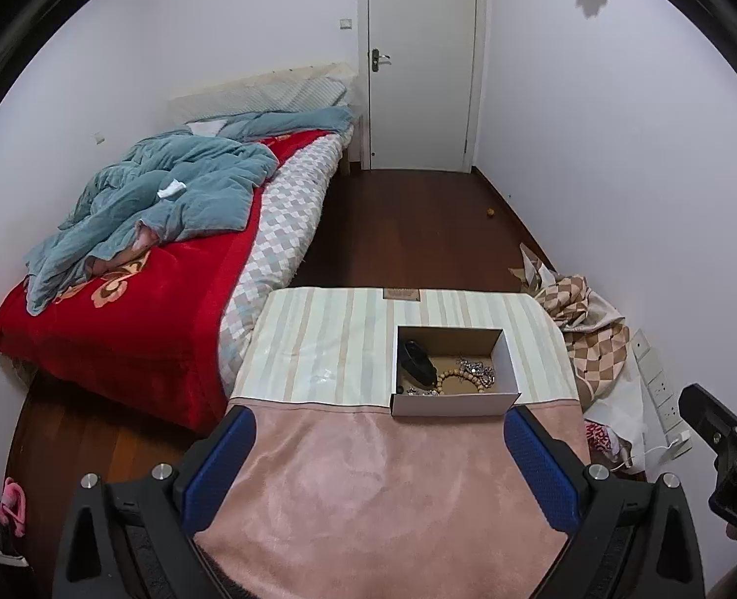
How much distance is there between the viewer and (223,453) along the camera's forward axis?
0.079 metres

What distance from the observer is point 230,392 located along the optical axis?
504 mm

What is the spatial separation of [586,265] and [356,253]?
41.44 inches

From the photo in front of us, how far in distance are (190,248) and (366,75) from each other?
75.37 inches

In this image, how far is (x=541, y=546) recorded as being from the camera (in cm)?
24.7

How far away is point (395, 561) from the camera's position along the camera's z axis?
0.856ft

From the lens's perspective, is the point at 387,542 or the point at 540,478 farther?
the point at 387,542

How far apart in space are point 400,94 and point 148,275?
2.103 m

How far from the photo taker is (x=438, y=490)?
32.9cm

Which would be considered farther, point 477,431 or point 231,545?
point 477,431

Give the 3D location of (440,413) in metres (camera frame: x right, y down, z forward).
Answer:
(0.103, 0.161, 0.399)

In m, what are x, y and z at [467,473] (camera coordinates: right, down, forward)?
(0.133, 0.233, 0.343)

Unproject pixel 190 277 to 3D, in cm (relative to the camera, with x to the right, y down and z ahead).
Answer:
(-38.3, -5.4, 57.0)

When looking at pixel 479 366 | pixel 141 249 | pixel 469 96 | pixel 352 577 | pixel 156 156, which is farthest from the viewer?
pixel 469 96

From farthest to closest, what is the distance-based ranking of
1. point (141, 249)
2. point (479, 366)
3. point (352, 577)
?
1. point (141, 249)
2. point (479, 366)
3. point (352, 577)

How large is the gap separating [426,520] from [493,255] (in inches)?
54.48

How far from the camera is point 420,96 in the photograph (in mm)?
1887

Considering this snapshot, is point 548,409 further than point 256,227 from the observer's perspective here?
No

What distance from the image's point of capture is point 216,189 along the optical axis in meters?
0.743

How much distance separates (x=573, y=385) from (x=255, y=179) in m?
0.982

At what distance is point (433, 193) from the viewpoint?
1.984 meters

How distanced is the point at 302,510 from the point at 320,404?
0.163 meters

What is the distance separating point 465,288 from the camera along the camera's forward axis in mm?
1270
